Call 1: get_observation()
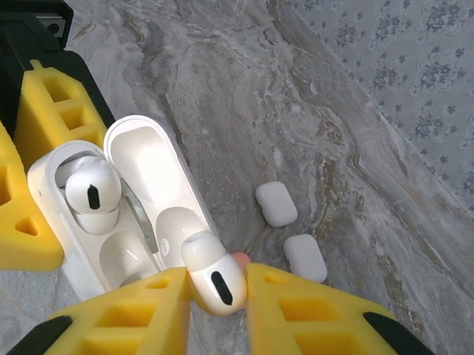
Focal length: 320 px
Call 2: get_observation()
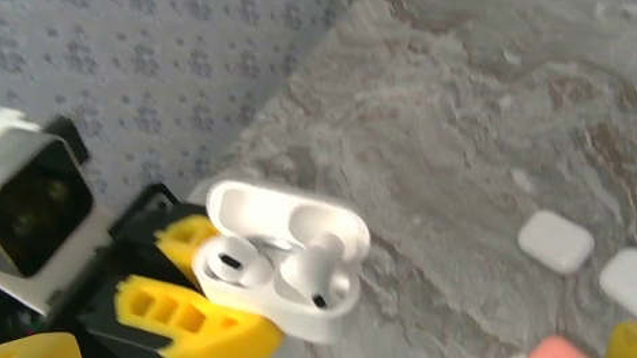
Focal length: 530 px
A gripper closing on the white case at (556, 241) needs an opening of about 0.057 meters.
